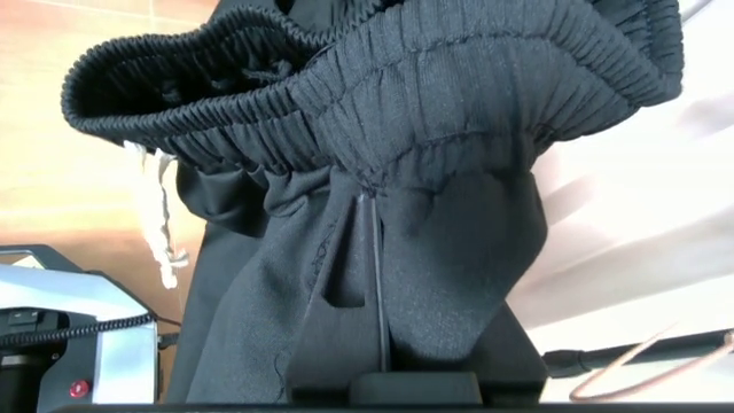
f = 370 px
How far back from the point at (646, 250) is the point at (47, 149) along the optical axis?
27.7 centimetres
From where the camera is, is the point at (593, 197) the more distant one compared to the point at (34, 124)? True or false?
False
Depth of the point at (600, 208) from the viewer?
80.2 centimetres
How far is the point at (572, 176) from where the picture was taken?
84.5 centimetres
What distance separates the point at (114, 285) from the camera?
76.2 centimetres
